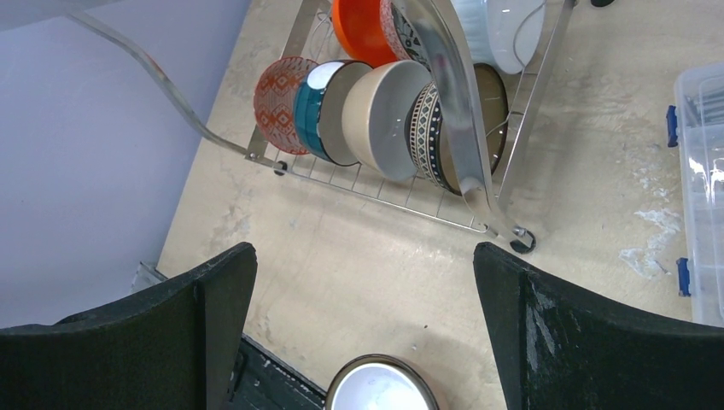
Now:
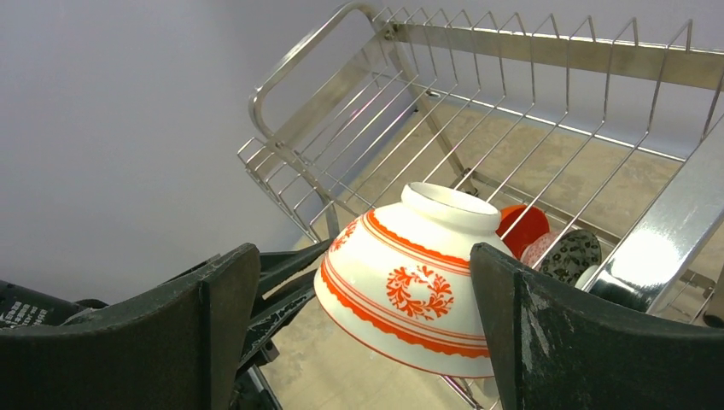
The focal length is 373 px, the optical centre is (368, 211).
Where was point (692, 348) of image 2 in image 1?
on the gripper
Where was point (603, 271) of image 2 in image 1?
moved
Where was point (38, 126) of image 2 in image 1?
out of view
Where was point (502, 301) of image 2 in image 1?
on the gripper
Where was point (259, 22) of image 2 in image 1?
out of view
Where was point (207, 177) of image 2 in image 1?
[30, 119]
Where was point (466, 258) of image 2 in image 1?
moved
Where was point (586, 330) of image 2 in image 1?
on the gripper
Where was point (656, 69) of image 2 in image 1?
out of view
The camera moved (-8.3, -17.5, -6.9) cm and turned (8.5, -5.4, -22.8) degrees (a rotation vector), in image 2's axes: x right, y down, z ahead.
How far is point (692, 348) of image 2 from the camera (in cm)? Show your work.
Same point in image 1: it moves with the camera, so can't triangulate
Estimated depth ≈ 4.8 cm
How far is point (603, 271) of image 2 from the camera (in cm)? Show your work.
Same point in image 1: it moved, so can't triangulate
Estimated depth ≈ 13.8 cm
